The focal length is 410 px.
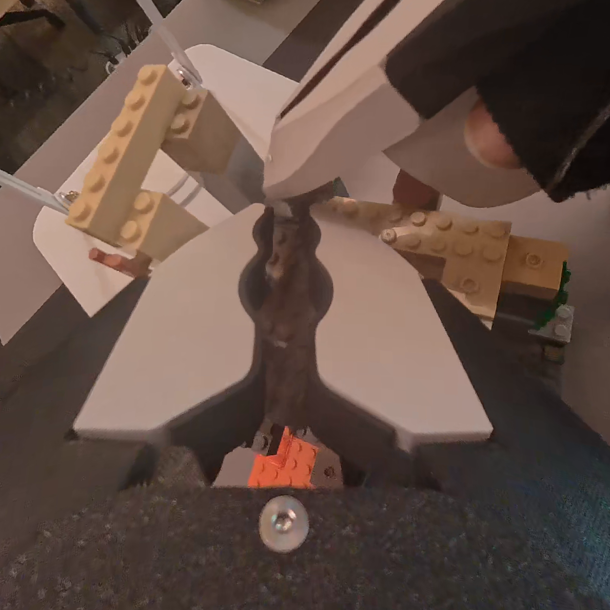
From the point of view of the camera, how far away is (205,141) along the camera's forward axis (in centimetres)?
11.4

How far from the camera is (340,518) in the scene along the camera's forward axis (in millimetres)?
55

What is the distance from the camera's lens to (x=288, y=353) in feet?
0.47

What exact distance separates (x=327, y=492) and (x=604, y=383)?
19.0cm

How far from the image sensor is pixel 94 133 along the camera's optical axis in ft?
1.14

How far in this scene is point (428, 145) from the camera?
93 millimetres

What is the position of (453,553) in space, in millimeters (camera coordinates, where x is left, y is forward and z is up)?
(-17, 53, -27)

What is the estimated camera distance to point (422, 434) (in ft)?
0.22

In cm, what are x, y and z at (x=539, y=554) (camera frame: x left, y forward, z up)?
(-2.7, 5.4, -2.7)

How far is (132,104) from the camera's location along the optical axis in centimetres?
10.0

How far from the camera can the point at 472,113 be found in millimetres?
83

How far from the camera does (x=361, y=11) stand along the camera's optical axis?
102 mm

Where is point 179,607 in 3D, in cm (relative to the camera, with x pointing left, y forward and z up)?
(1.3, 4.8, -3.0)
